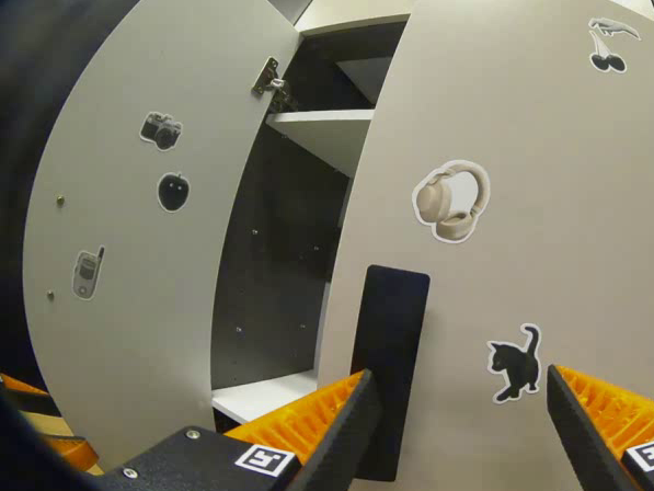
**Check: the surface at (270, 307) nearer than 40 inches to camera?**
Yes.

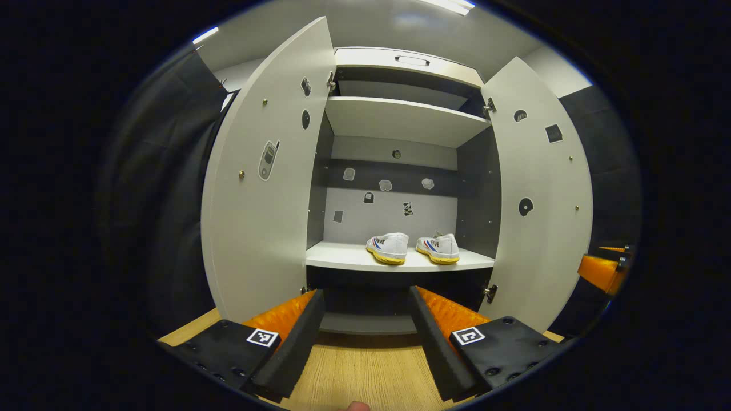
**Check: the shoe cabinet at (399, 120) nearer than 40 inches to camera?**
Yes.

